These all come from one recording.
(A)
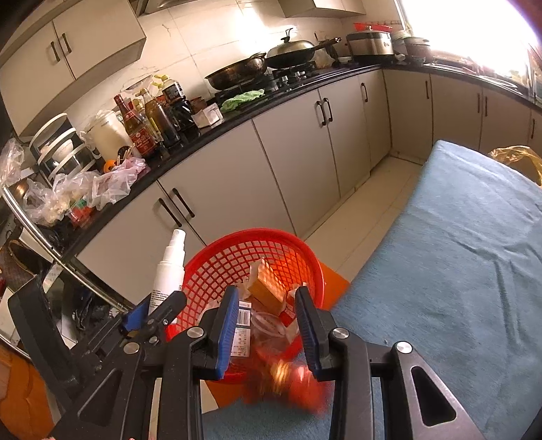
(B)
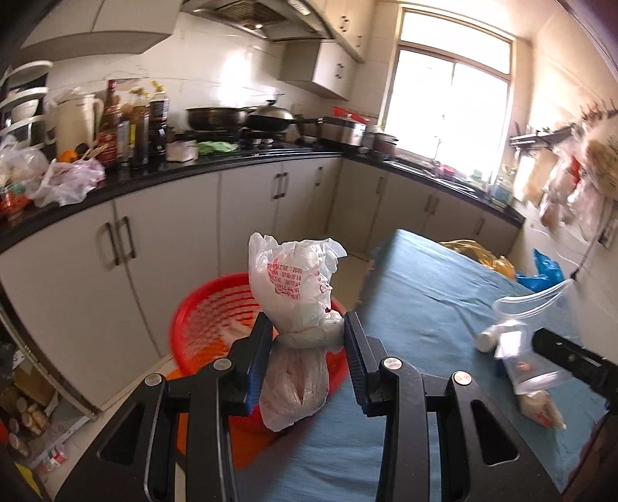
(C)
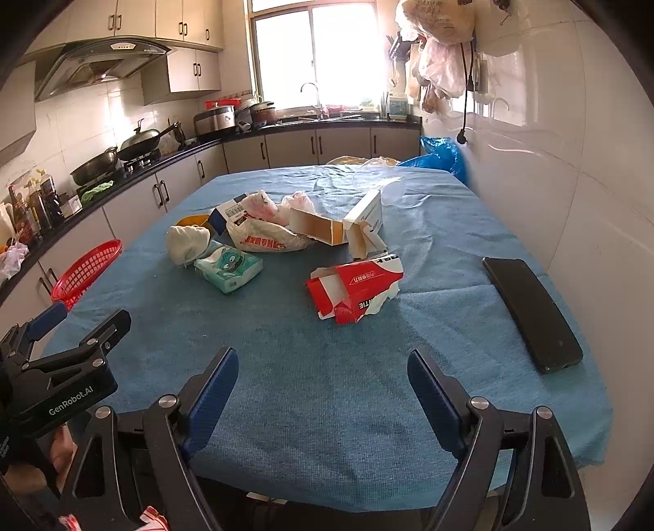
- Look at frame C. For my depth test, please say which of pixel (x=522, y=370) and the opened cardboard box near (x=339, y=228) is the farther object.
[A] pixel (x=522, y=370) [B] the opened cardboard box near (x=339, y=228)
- [B] the opened cardboard box near (x=339, y=228)
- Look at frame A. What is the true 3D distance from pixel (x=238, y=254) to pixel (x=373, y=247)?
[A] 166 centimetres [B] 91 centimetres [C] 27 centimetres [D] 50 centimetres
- [B] 91 centimetres
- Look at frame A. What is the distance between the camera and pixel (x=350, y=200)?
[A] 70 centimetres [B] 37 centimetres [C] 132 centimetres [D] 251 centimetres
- [C] 132 centimetres
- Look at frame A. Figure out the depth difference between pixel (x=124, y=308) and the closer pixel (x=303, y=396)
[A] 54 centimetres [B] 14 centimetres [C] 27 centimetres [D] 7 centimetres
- [A] 54 centimetres
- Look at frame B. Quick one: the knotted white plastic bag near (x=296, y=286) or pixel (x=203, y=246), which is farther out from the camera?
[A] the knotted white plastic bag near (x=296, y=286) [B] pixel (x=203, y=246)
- [B] pixel (x=203, y=246)
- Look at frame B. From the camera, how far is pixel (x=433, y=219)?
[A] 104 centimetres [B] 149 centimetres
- [B] 149 centimetres
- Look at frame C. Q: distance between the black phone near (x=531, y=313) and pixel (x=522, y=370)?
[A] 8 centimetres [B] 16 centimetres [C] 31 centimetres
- [A] 8 centimetres
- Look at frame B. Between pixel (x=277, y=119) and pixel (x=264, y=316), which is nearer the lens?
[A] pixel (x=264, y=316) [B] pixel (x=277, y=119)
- [A] pixel (x=264, y=316)
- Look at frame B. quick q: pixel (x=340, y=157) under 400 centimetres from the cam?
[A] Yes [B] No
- [A] Yes
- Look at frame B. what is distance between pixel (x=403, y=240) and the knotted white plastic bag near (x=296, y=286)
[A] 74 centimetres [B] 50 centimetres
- [B] 50 centimetres
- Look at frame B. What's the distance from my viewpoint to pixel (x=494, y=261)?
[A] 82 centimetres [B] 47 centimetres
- [A] 82 centimetres
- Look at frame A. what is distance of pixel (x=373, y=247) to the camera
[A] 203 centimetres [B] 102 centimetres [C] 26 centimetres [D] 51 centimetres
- [B] 102 centimetres
